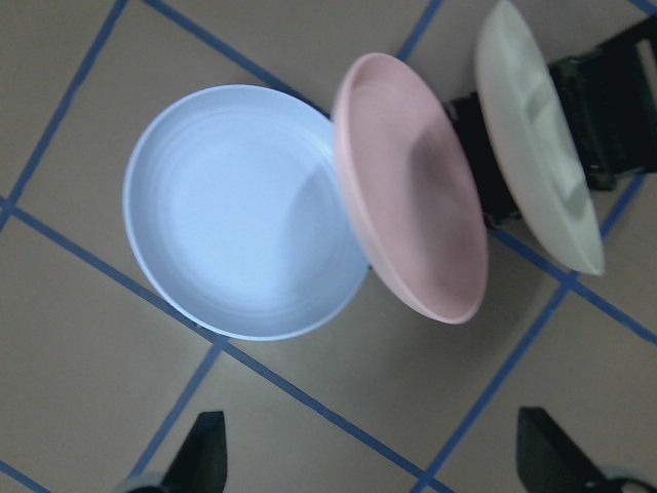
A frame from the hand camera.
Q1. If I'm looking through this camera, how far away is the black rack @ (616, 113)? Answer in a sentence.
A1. The distance between the lens and the black rack @ (616, 113) is 41.3 centimeters.

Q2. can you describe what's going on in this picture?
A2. a few pastel plates sit on a beige surface crossed by dark blue lines. a pale blue one lies flat, a pink one leans at an angle beside it, and a whitish one stands upright in a black rack. dark gripper fingers poke in along the bottom edge.

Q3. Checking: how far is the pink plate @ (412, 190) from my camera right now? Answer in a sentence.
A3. The depth at the pink plate @ (412, 190) is 38.0 centimeters.

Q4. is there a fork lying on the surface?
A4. no, there's no fork in view.

